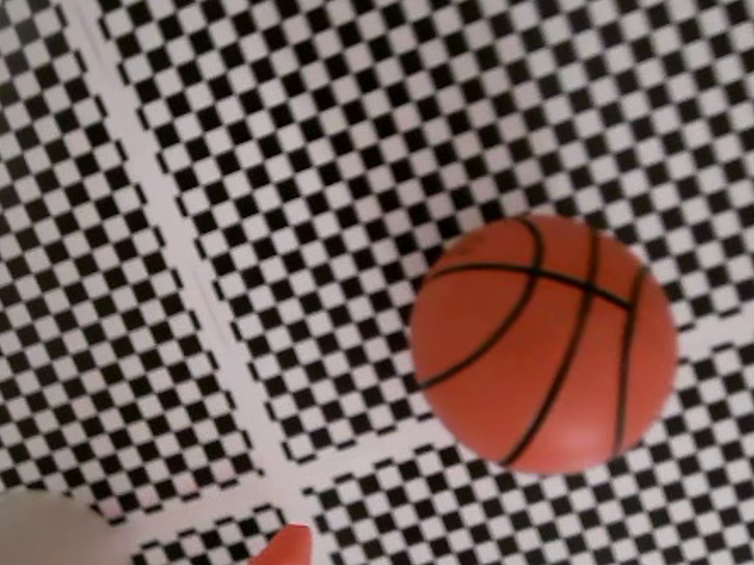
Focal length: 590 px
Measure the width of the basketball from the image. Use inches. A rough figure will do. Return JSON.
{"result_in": 2}
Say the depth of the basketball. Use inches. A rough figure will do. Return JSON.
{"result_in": 5}
